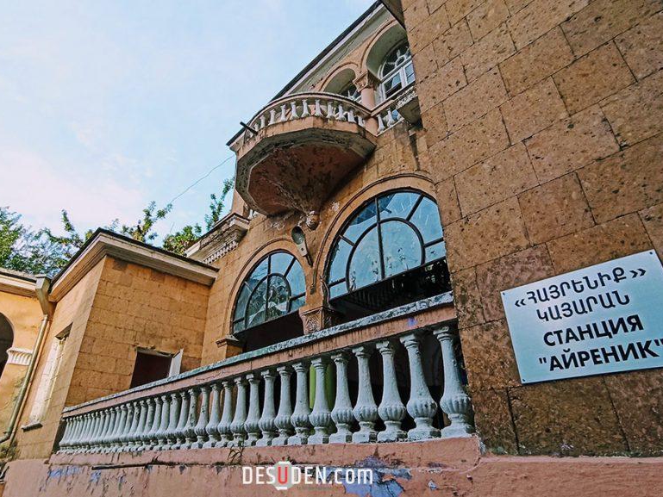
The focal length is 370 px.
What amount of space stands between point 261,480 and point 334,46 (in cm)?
1003

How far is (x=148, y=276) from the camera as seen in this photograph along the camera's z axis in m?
8.30

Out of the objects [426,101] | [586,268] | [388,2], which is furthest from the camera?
[388,2]

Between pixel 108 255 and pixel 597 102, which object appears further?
pixel 108 255

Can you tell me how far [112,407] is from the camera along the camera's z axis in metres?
4.81

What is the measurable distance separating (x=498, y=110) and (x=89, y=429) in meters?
6.53

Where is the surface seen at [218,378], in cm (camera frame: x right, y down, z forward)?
(-101, 115, 324)

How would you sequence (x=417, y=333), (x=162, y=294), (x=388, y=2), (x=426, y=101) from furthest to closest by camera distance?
(x=162, y=294)
(x=388, y=2)
(x=426, y=101)
(x=417, y=333)

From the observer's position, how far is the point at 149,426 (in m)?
4.00

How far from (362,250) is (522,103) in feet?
14.5

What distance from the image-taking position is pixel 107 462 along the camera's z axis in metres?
4.13

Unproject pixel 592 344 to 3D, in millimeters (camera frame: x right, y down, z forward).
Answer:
(1047, 389, 1574)

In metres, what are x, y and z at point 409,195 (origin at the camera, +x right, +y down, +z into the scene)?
(1.25, -0.85, 6.12)

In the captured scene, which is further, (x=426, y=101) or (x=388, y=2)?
(x=388, y=2)

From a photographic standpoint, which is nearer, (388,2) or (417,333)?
(417,333)

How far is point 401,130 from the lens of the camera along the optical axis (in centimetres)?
650

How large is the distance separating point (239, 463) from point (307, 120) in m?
5.44

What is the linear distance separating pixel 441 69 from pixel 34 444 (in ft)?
29.6

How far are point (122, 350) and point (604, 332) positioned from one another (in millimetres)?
8083

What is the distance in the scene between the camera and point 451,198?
7.53 ft

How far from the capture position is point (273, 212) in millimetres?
8414

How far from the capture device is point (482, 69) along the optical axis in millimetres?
2496

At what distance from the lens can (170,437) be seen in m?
3.59
